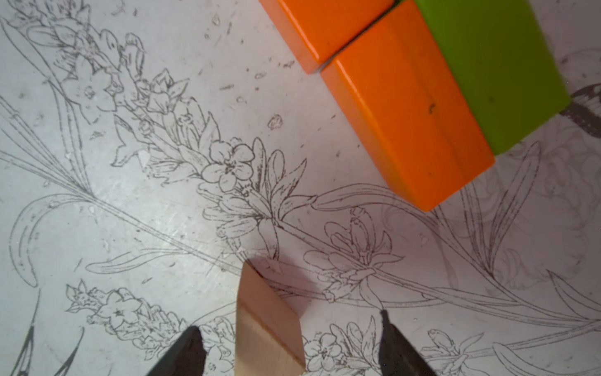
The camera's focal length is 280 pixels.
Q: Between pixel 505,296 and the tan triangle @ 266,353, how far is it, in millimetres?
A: Approx. 127 mm.
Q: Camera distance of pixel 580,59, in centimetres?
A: Approx. 12.5 cm.
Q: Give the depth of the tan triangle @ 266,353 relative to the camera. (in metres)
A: Approx. 0.109 m.
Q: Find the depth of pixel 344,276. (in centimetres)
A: Approx. 13.9 cm.
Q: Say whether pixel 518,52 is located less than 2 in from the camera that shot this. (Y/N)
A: N.
